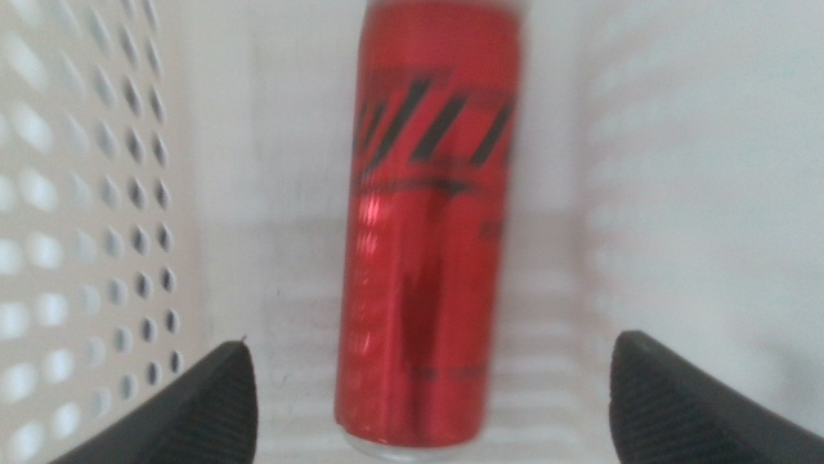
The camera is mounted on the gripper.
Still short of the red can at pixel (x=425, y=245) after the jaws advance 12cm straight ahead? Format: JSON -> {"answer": false}
